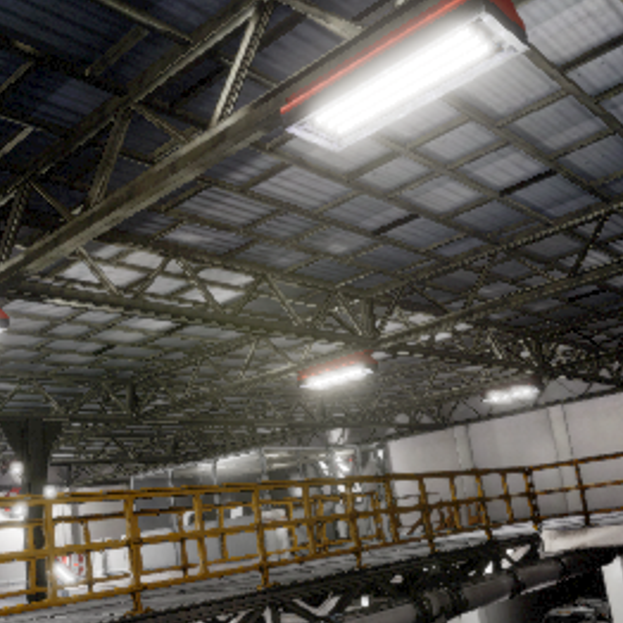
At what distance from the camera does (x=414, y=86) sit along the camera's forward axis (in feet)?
17.5

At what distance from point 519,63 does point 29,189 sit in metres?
5.43

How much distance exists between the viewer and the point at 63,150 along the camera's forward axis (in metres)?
8.00

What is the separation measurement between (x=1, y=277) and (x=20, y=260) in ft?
1.45

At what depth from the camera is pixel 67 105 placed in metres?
7.55

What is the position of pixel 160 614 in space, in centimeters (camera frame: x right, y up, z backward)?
(-166, -333, -803)

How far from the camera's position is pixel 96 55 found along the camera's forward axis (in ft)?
22.6

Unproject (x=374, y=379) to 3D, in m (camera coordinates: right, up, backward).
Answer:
(1.91, -2.18, -23.68)

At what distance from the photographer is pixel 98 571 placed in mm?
24765

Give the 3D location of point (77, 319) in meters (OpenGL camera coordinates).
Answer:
(-4.41, -0.19, -14.10)

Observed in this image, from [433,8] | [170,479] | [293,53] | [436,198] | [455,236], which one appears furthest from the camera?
[170,479]

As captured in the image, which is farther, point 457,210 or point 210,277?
point 210,277

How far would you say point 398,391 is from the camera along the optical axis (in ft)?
88.5

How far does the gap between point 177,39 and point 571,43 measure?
391cm

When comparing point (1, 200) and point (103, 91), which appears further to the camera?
point (1, 200)

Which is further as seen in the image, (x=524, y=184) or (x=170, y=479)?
(x=170, y=479)

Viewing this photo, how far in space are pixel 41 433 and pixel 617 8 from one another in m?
14.1

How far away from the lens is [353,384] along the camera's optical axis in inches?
953

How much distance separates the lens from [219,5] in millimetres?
6530

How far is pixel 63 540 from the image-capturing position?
3258cm

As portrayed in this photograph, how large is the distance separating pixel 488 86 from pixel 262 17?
3085mm

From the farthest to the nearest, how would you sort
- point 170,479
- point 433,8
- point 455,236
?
point 170,479 > point 455,236 > point 433,8

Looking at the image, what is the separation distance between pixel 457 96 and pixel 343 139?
308 cm
